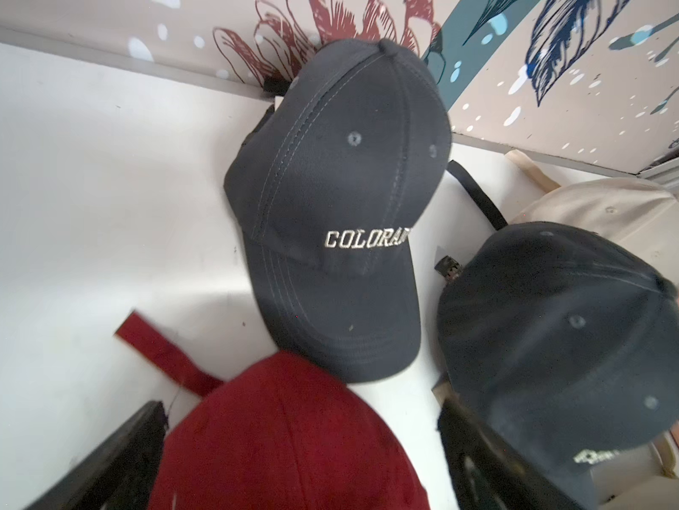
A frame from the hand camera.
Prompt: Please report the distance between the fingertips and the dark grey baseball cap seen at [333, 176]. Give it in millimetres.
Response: About 125mm

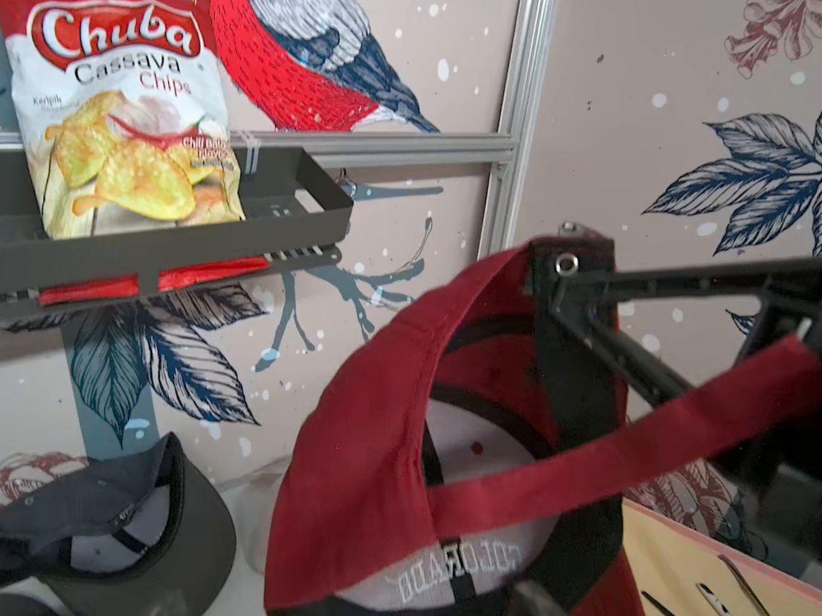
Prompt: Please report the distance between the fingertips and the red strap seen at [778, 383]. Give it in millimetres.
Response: About 129mm

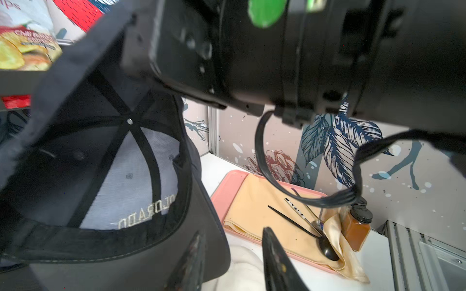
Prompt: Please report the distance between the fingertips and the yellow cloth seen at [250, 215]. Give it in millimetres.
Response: About 430mm

